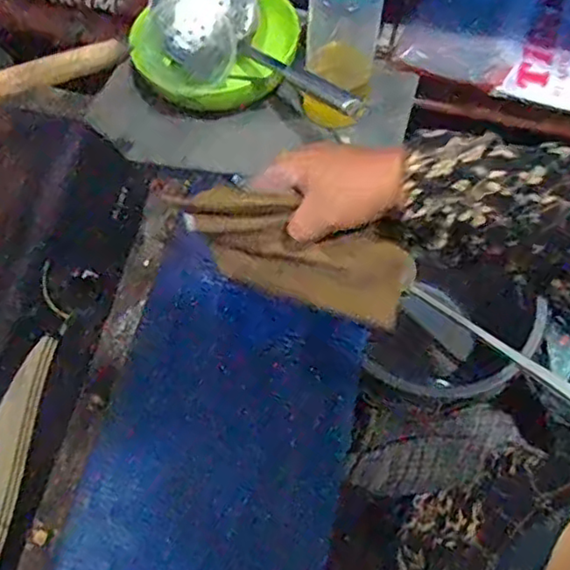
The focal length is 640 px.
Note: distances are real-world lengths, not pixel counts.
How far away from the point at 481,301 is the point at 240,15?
45.8 centimetres

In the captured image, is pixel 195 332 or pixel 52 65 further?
pixel 195 332

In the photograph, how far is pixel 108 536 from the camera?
51.4 cm

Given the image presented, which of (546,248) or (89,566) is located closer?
(546,248)

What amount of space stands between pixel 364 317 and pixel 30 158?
32.8 cm

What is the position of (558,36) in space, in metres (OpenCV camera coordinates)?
(0.296, -0.270, 0.673)

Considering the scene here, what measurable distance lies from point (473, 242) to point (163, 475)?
31.5 cm

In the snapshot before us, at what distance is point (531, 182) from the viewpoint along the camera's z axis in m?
0.37

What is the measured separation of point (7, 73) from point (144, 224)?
0.711ft

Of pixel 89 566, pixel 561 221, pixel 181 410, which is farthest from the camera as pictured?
pixel 181 410

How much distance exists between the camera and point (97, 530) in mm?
516

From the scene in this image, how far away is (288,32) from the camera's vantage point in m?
0.69

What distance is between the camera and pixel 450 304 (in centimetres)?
44.9

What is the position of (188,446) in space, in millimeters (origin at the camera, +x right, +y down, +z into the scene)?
(-81, 135, 547)

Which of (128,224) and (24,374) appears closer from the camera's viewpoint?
(24,374)

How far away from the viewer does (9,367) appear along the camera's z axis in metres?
0.52

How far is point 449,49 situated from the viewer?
69.0 cm

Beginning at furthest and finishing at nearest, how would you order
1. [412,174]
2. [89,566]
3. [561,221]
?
[89,566] → [412,174] → [561,221]

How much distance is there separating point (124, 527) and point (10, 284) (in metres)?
0.22

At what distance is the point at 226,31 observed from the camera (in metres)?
0.71

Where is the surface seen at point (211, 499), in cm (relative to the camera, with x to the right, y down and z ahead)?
(-6.0, 17.3, 53.0)

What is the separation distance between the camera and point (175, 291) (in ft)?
1.98

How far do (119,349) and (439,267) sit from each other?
0.973 ft
